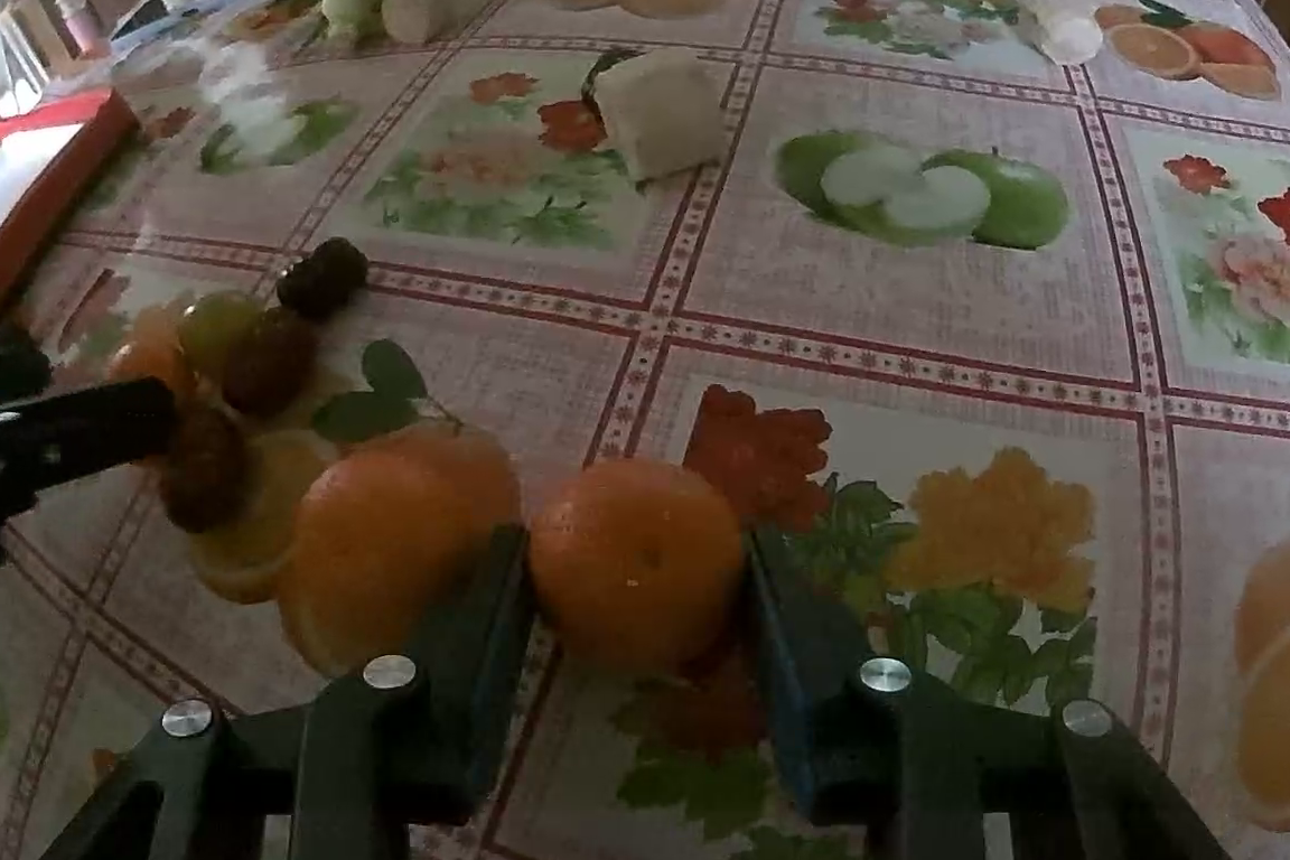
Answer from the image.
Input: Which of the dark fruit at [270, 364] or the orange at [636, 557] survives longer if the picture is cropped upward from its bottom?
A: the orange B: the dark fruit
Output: B: the dark fruit
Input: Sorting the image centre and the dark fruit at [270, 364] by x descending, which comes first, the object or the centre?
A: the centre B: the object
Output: A: the centre
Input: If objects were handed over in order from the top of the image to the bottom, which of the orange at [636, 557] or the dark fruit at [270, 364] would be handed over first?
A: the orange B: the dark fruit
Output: B: the dark fruit
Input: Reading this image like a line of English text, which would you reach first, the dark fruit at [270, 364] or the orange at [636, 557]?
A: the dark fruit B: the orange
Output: A: the dark fruit
